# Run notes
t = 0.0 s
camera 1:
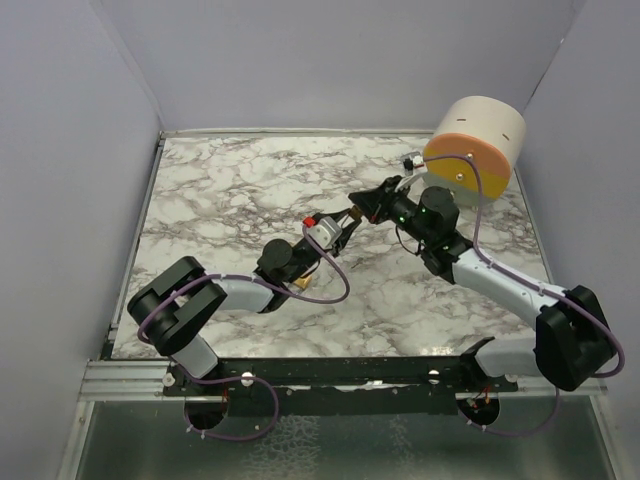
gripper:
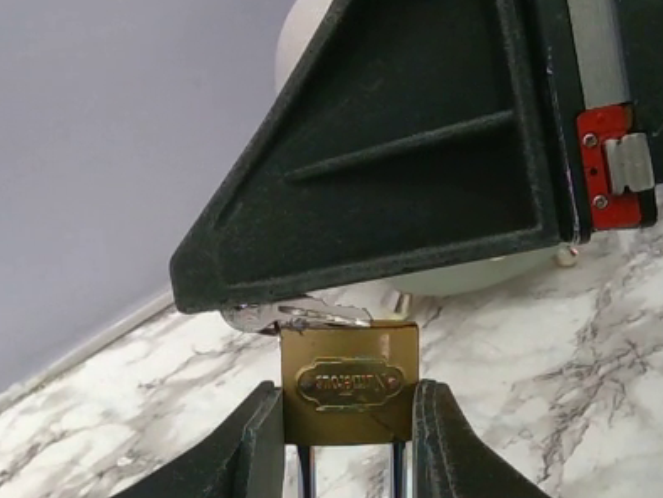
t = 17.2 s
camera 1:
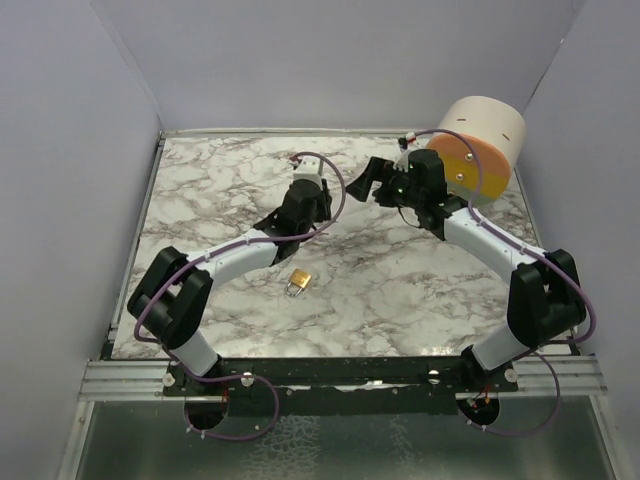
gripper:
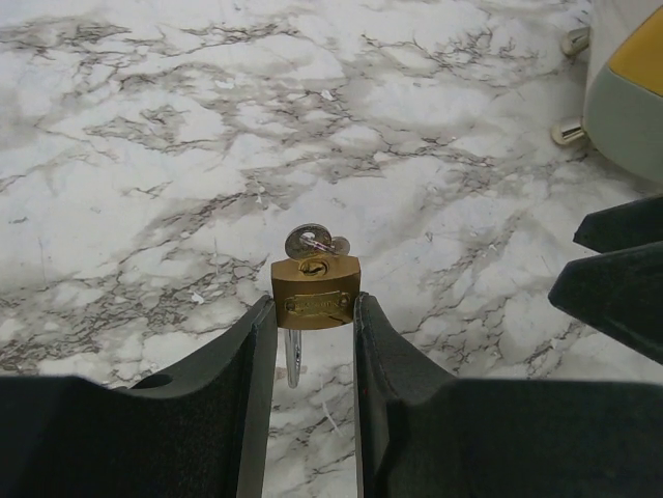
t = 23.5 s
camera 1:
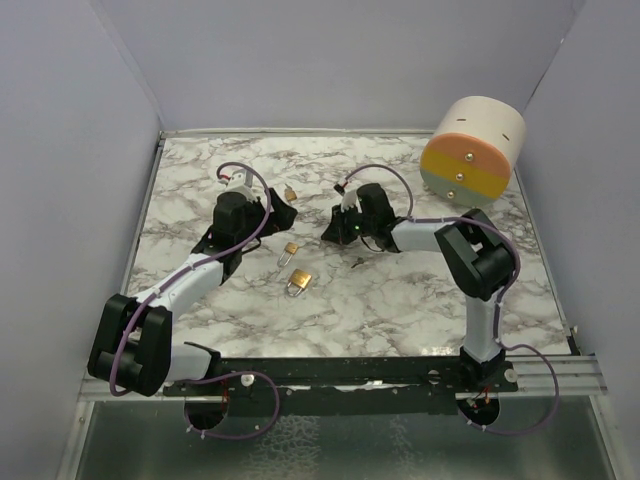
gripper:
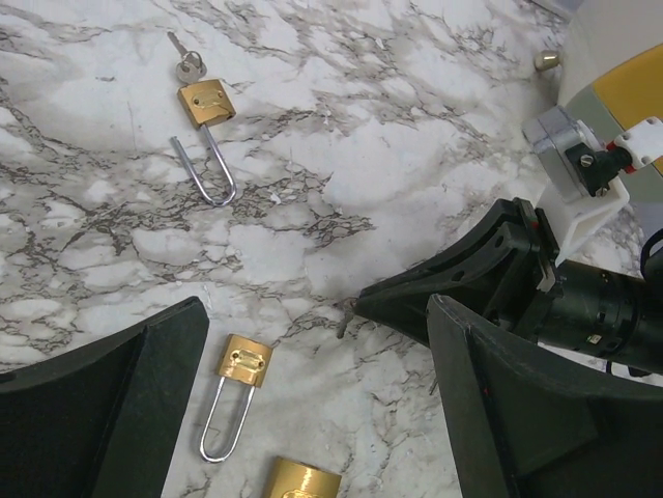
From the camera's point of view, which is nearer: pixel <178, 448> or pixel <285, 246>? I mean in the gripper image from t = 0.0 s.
pixel <285, 246>
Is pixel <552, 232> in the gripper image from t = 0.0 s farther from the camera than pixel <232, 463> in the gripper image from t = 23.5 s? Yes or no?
no
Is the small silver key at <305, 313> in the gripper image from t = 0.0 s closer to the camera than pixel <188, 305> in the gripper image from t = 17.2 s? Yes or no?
yes
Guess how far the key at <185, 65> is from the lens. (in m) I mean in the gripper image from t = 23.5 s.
approx. 0.27 m
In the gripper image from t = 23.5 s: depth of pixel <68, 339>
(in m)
approx. 0.21 m
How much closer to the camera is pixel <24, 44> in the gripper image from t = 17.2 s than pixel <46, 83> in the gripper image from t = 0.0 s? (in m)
0.26 m
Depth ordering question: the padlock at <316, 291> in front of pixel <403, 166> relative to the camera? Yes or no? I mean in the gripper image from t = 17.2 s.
yes
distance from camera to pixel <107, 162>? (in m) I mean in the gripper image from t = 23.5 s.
approx. 0.24 m
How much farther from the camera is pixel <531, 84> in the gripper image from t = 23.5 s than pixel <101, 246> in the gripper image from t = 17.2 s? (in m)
0.26 m
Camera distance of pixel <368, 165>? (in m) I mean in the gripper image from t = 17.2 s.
approx. 0.34 m
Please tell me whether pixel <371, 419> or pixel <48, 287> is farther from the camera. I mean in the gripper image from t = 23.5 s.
pixel <371, 419>
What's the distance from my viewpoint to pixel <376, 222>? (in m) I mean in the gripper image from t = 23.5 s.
approx. 0.34 m
